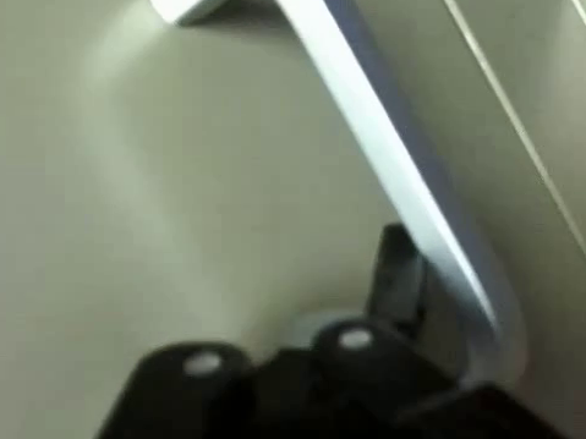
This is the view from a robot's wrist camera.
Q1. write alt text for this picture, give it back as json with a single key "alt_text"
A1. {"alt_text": "blurry close-up of a silver bar handle on a pale beige surface, with black gripper parts in the foreground"}

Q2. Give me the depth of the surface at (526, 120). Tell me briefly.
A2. Roughly 24.4 cm.

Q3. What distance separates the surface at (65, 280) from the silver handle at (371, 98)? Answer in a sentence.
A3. That's roughly 5.1 cm.

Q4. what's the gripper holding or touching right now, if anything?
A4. looks like it's at the silver handle

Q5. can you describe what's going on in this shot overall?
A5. it's a blurry close-up from a gripper camera facing a plain beige or greenish surface. a shiny metal bar handle runs diagonally across it, and the dark gripper comes in from the bottom with one black finger right by the handle. a thin light line runs along the surface on the right side.

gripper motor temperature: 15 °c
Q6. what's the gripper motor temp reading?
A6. 15 °c

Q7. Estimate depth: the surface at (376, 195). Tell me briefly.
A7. 18.1 cm from the camera.

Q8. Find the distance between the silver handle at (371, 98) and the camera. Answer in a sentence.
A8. It's roughly 14.0 cm from the lens.

